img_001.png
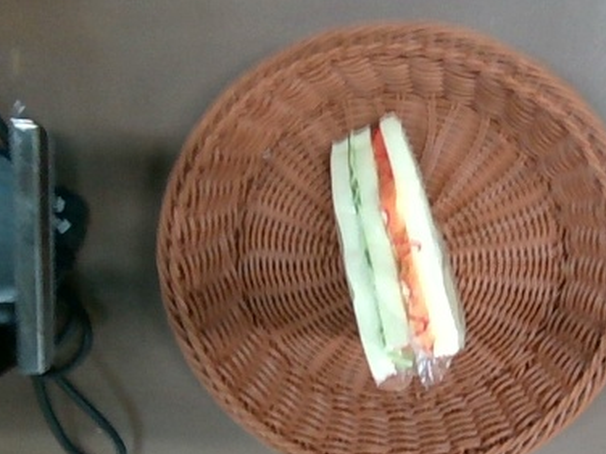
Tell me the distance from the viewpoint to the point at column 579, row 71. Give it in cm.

37.6 cm

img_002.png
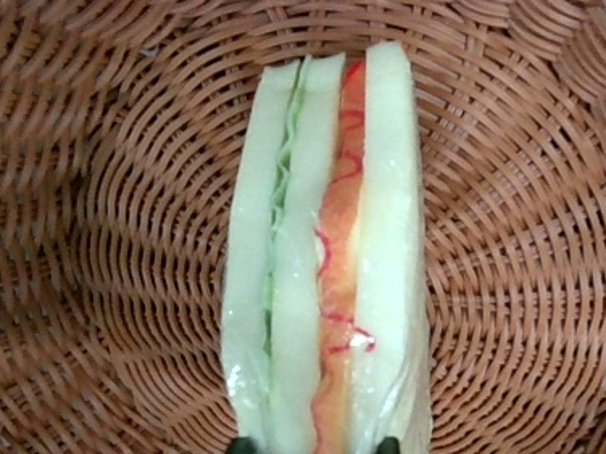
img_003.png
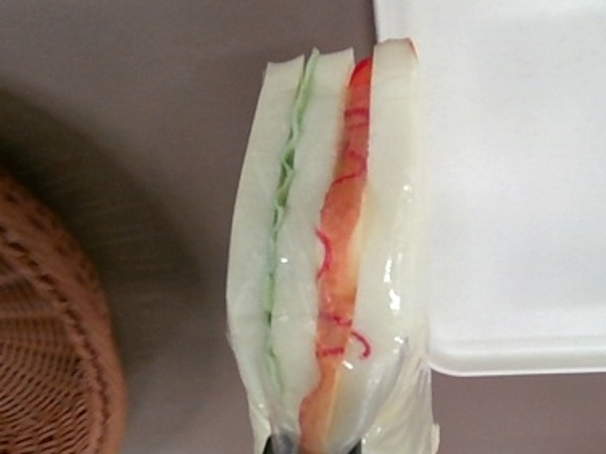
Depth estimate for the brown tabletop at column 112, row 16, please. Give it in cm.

31.4 cm

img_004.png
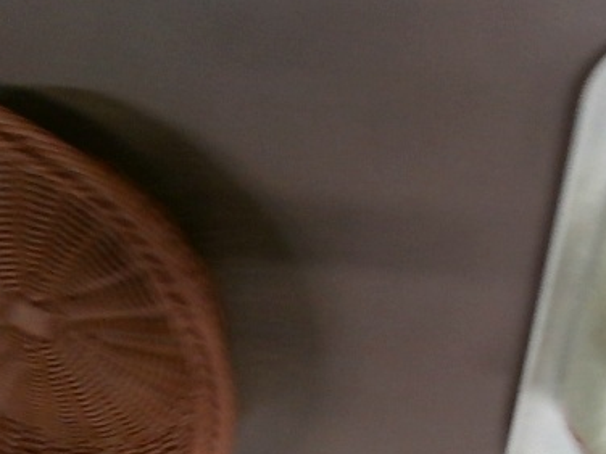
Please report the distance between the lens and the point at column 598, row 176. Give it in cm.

27.3 cm

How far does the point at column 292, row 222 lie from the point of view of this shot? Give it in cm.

34.0 cm

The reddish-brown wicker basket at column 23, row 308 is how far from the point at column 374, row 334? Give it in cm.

22.1 cm

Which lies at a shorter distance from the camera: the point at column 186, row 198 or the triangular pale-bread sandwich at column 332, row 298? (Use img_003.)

the triangular pale-bread sandwich at column 332, row 298

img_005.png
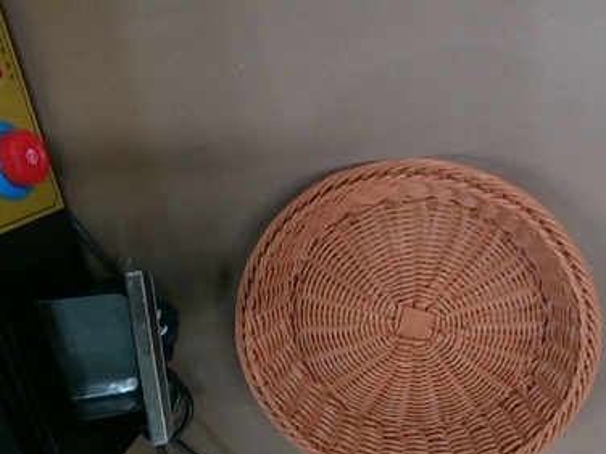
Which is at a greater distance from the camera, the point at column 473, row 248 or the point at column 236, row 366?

the point at column 236, row 366

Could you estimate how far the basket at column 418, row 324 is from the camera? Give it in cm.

53.1 cm

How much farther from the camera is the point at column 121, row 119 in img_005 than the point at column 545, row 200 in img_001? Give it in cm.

16.7 cm

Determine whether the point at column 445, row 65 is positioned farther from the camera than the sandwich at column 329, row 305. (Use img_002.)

yes

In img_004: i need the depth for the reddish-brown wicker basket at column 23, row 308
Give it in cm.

41.2 cm

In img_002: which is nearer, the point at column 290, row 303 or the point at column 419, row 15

the point at column 290, row 303

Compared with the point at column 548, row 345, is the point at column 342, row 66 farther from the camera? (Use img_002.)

no

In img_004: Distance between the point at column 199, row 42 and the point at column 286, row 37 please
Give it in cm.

4.5 cm

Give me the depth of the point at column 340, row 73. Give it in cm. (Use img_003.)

17.6 cm

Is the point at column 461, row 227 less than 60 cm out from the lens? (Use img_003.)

yes

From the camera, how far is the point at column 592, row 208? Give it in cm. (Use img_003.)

30.9 cm

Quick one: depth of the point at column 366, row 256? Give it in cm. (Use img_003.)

14.4 cm

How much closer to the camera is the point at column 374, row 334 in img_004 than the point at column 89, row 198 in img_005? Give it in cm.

23.0 cm

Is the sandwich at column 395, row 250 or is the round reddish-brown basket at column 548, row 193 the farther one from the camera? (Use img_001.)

the round reddish-brown basket

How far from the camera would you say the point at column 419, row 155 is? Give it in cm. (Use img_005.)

50.6 cm

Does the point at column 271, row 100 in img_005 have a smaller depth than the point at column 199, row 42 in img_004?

no

